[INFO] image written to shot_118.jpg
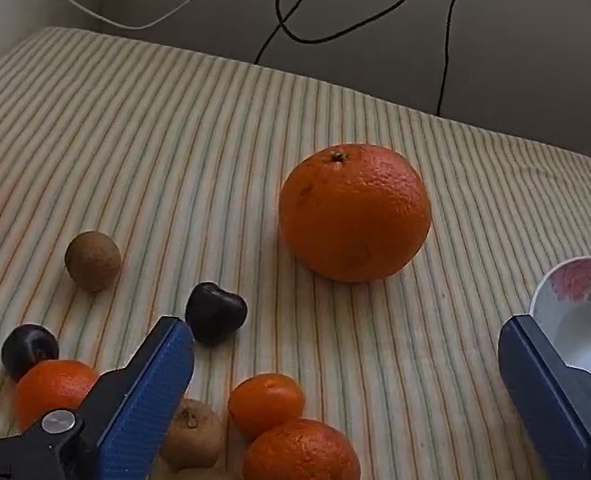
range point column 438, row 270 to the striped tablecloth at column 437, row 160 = 106 millimetres
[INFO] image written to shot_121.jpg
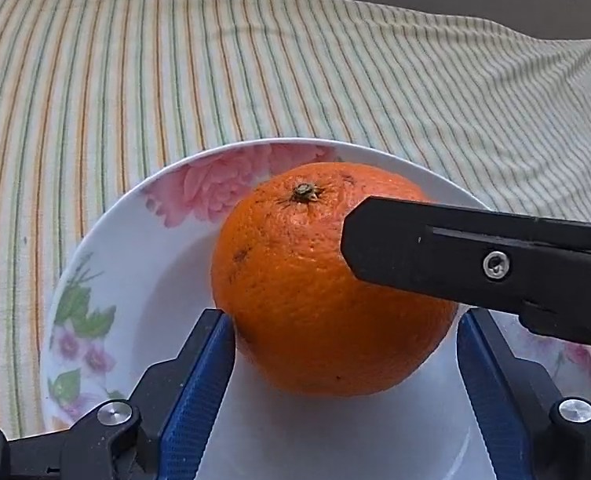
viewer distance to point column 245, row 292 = 120 millimetres
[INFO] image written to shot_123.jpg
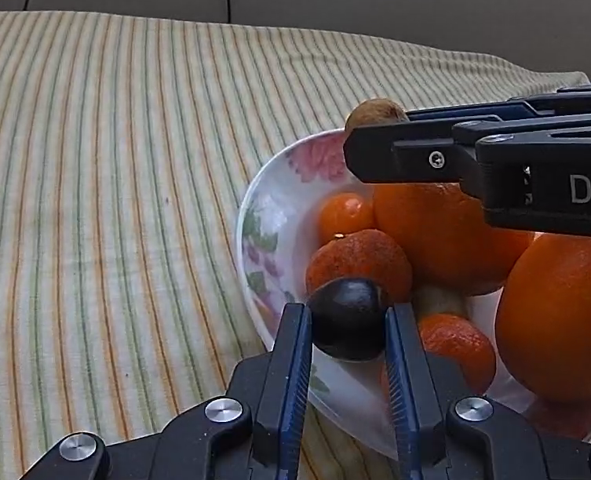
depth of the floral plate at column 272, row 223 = 187 millimetres
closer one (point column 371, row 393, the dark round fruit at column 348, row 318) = The dark round fruit at column 348, row 318
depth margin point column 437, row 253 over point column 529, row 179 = 93 millimetres
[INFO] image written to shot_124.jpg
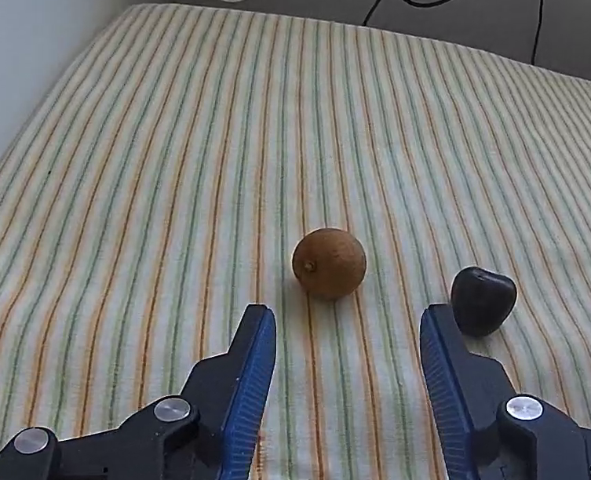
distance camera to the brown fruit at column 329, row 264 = 164 millimetres
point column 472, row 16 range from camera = 423 millimetres
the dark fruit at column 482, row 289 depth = 163 millimetres
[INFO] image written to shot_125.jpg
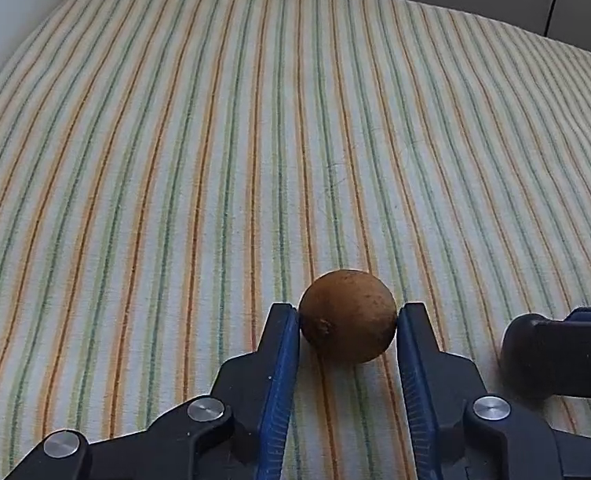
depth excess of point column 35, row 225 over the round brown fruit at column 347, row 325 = 28 millimetres
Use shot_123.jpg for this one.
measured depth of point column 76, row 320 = 163 millimetres
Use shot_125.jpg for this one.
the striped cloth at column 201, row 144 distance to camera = 172 millimetres
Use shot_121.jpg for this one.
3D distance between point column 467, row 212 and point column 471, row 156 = 182 millimetres
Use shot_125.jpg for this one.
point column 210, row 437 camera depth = 75 millimetres
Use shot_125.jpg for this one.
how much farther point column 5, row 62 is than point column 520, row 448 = 125 millimetres
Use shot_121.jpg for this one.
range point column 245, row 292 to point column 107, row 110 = 138 millimetres
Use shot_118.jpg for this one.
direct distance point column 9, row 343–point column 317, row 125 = 237 millimetres
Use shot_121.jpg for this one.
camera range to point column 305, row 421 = 147 millimetres
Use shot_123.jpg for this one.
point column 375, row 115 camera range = 155 millimetres
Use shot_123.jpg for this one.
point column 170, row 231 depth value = 205 millimetres
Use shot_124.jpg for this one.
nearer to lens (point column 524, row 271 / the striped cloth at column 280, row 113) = Point column 524, row 271
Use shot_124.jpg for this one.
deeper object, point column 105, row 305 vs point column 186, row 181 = Point column 186, row 181
